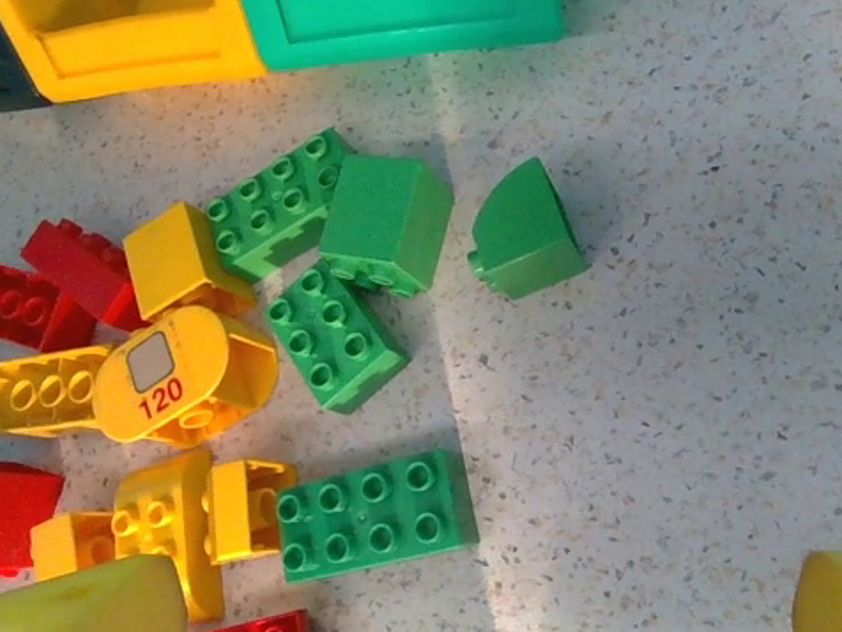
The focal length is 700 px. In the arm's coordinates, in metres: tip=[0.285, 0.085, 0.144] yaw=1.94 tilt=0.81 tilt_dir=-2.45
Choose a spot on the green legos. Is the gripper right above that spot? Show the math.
Green legos: pixel (379, 514)
Spot straight below the gripper: (623, 565)
Error right in the image ≈ -0.075 m
Error up in the image ≈ 0.016 m
Image right, in the arm's axes = (cos(yaw), sin(yaw)) = (cos(1.94), sin(1.94)) = (-0.361, 0.933)
Image up, in the arm's axes = (-sin(yaw), cos(yaw)) = (-0.933, -0.361)
Move = error right × image right + error up × image up = -0.075 × (-0.361, 0.933) + 0.016 × (-0.933, -0.361) = (0.012, -0.076) m
New position = tip + move = (0.285, 0.085) + (0.012, -0.076) = (0.297, 0.009) m
Length of the move = √(0.012² + (-0.076)²) = 0.077 m
Lined up (within 0.02 m)? 0.077 ≥ 0.02, so no
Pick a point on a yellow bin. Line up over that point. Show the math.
Yellow bin: pixel (121, 69)
Spot straight below the gripper: (623, 565)
Error right in the image ≈ -0.194 m
Error up in the image ≈ 0.202 m
Image right, in the arm's axes = (cos(yaw), sin(yaw)) = (cos(1.94), sin(1.94)) = (-0.361, 0.933)
Image up, in the arm's axes = (-sin(yaw), cos(yaw)) = (-0.933, -0.361)
Move = error right × image right + error up × image up = -0.194 × (-0.361, 0.933) + 0.202 × (-0.933, -0.361) = (-0.118, -0.254) m
New position = tip + move = (0.285, 0.085) + (-0.118, -0.254) = (0.167, -0.169) m
Length of the move = √((-0.118)² + (-0.254)²) = 0.280 m
Lined up before moving (within 0.02 m)? 0.280 ≥ 0.02, so no
